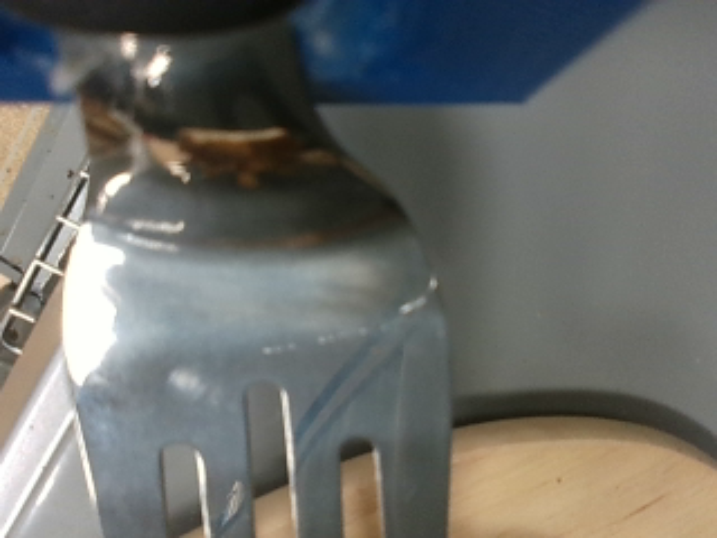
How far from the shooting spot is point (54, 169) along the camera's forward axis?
0.291 m

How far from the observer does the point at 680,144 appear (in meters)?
0.128

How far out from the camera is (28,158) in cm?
29.5

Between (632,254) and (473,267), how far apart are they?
32 millimetres

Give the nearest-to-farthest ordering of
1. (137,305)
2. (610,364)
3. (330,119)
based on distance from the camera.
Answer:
1. (137,305)
2. (330,119)
3. (610,364)

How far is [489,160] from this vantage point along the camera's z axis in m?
0.125

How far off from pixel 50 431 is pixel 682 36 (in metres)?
0.139

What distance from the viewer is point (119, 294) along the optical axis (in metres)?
0.083

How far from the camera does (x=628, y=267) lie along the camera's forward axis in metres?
0.136

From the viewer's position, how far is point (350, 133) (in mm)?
120

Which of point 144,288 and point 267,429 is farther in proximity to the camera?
point 267,429

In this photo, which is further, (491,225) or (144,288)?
(491,225)

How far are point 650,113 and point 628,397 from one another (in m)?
0.060

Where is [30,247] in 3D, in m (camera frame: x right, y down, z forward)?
(-0.146, -0.008, 0.298)

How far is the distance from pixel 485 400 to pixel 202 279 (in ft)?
0.256

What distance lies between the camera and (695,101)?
0.125 meters

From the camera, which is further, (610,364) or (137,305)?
(610,364)

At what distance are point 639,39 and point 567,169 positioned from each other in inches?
0.98

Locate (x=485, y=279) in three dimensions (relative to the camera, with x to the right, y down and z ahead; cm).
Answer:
(2.3, 0.3, 13.3)

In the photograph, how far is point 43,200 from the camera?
0.965 feet

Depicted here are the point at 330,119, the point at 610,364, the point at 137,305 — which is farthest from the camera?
the point at 610,364

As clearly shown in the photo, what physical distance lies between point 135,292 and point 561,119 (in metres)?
0.080

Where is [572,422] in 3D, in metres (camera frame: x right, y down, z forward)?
(0.040, 0.031, 0.135)
